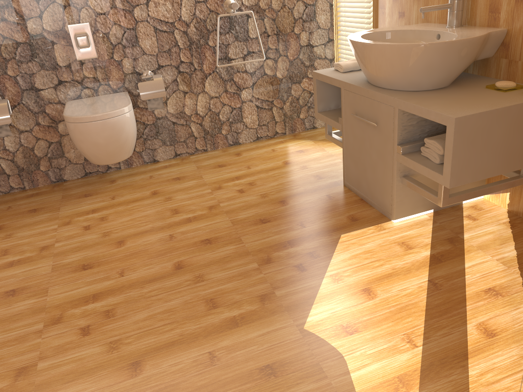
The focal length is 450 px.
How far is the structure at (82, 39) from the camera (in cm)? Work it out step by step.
Edges: (78, 23), (87, 59)
True span: about 21.5 cm
Apparent span = sqrt((87 - 78)^2 + (59 - 23)^2) = 37 px
Distance from the camera = focal length * true span / apparent span = 450 * 21.5 / 37 = 261.5 cm
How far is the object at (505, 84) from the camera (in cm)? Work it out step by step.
Edges: (495, 85), (516, 85)
True span: about 8.5 cm
Apparent span = 516 - 495 = 21 px
Distance from the camera = focal length * true span / apparent span = 450 * 8.5 / 21 = 182.1 cm
